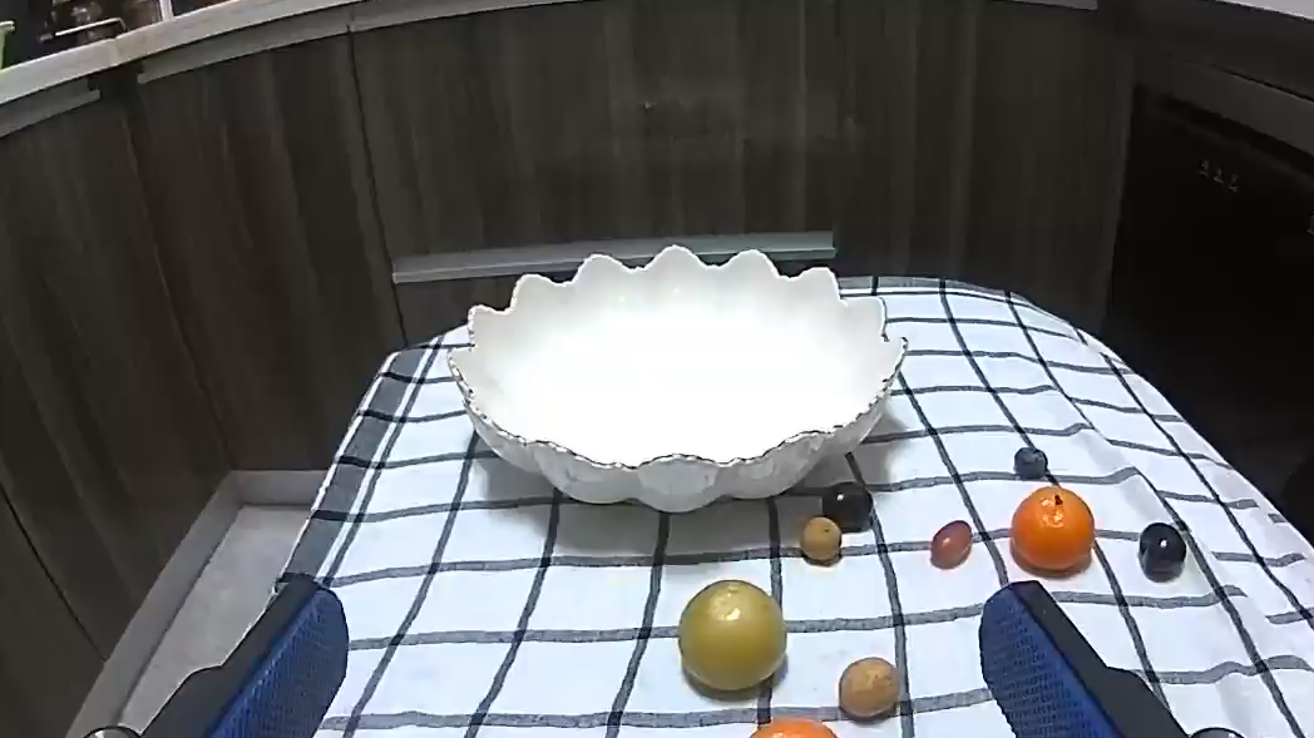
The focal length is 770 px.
Is the white scalloped bowl near 675,382 closer to the camera or farther from it than the yellow-green round fruit near 731,625?
[1] farther
[2] closer
Answer: [1] farther
The white scalloped bowl near 675,382 stays where it is. Does the yellow-green round fruit near 731,625 need to move up or down in the image to get there?
[1] up
[2] down
Answer: [1] up
Fingers open to 24 mm. Is the yellow-green round fruit near 731,625 narrow enough for them?
[1] No
[2] Yes
Answer: [1] No
